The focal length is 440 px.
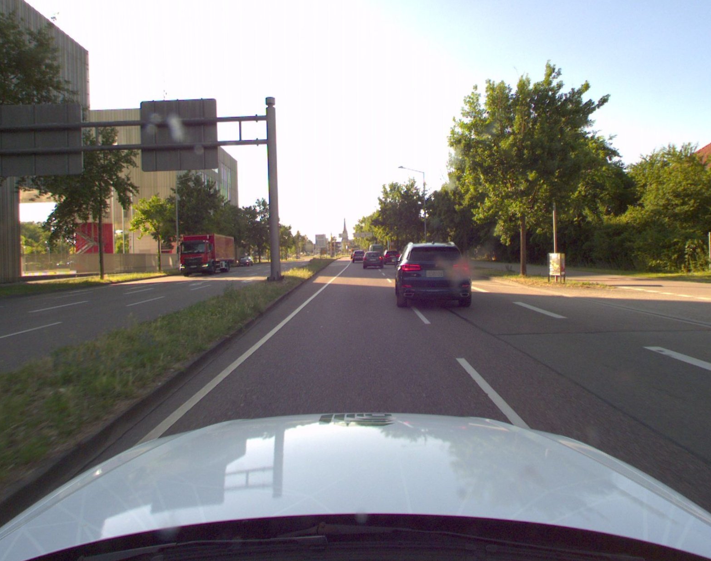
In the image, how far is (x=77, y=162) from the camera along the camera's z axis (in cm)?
1828

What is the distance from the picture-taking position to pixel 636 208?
88.7ft

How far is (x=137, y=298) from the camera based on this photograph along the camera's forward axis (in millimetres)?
17090

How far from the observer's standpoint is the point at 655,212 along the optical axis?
24026 mm

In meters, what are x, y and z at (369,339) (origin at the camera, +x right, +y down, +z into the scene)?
(0.22, 1.00, 7.78)

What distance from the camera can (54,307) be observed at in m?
15.3

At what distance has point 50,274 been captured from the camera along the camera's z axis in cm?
3593

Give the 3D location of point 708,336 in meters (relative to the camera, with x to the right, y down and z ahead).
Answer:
(5.93, 0.92, 7.64)

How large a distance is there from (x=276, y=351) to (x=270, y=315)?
3816 mm

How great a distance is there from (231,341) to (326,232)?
57.4m

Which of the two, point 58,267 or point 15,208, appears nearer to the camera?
point 15,208

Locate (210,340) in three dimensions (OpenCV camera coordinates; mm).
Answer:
(-2227, 897, 6787)

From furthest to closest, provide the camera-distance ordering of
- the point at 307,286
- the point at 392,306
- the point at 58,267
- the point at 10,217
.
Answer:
the point at 58,267 → the point at 10,217 → the point at 307,286 → the point at 392,306

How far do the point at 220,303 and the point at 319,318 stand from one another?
2.58 metres

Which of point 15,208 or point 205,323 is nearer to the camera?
point 205,323

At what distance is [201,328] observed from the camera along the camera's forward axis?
24.5 feet

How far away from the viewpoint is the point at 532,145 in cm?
1844

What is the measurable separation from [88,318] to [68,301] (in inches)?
309

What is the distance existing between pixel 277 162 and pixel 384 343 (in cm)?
1290

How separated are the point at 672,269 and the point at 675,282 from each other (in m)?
5.67

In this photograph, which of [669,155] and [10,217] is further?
[10,217]

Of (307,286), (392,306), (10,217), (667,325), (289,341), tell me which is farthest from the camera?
(10,217)

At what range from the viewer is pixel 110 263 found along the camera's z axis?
1779 inches
